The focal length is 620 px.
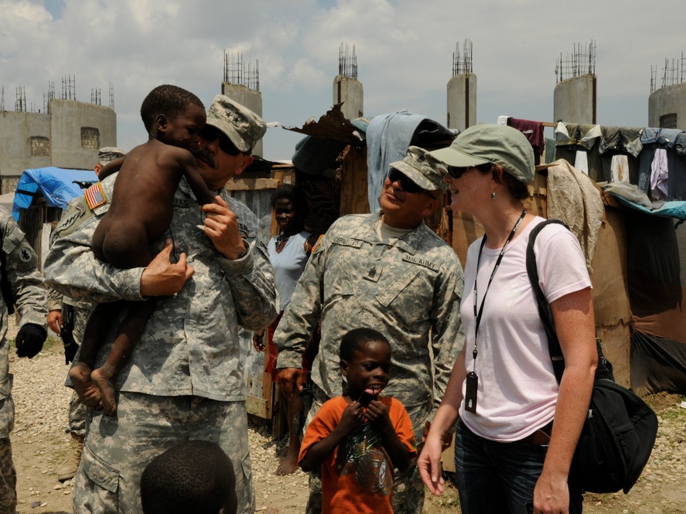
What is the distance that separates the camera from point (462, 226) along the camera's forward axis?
4.90 meters

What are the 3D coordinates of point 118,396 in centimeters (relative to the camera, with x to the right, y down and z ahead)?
(-74, 46, 204)

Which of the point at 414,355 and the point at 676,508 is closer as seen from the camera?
the point at 414,355

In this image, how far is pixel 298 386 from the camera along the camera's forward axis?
307 cm

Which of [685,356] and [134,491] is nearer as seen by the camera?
[134,491]

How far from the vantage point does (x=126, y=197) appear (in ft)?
6.56

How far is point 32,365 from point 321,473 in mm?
7357

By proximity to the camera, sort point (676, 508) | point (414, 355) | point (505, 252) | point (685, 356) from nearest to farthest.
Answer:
point (505, 252)
point (414, 355)
point (676, 508)
point (685, 356)

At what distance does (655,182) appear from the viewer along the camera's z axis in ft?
28.0

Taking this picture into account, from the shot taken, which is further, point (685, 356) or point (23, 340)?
point (685, 356)

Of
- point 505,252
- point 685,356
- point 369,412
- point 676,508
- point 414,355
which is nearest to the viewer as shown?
point 505,252

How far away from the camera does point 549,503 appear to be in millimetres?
1741

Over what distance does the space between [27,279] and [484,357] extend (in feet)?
9.14

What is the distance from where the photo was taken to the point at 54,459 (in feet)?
17.3

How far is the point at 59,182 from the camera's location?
11330mm

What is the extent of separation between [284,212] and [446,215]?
1363 millimetres

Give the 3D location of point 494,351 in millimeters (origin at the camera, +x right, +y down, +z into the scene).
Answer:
(481, 299, 1951)

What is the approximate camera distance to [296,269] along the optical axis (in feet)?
16.3

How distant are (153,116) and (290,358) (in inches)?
56.4

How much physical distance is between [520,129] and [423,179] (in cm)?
488

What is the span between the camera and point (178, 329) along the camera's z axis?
2101mm

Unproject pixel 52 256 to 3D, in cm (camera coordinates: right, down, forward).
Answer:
(-101, 0, 213)

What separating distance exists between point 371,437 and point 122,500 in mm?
1011
